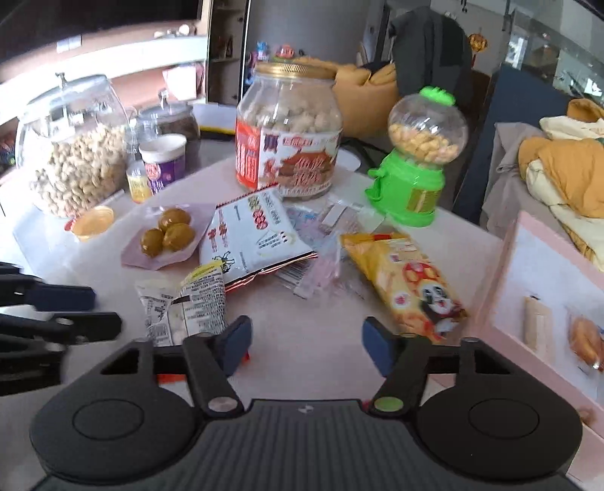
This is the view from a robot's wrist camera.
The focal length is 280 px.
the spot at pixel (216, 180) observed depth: 12.4 inches
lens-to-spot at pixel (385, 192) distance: 11.6 inches
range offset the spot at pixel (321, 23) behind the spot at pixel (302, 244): 100.0 inches
